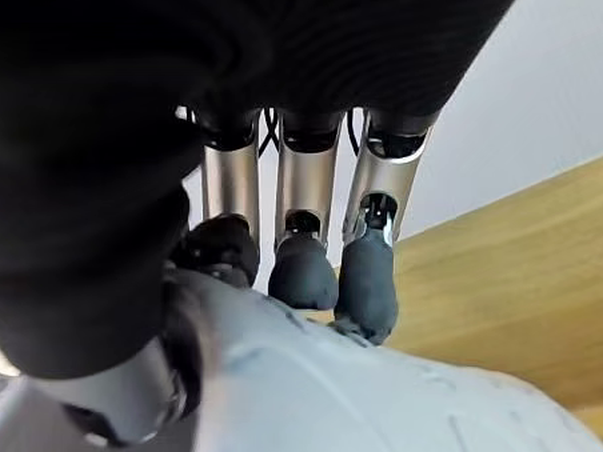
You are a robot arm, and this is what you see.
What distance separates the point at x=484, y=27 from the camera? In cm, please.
Roughly 6.8 centimeters.

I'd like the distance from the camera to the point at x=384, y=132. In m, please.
I'd say 0.110 meters.

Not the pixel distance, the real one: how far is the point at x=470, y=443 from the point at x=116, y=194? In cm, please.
Somewhere around 8.8 centimeters.

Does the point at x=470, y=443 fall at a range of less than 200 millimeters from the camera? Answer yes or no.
Yes.

